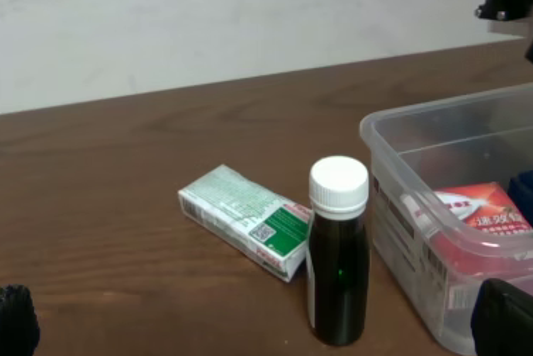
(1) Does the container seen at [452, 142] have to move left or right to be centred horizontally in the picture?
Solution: left
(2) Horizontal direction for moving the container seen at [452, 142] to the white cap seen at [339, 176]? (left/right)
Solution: left
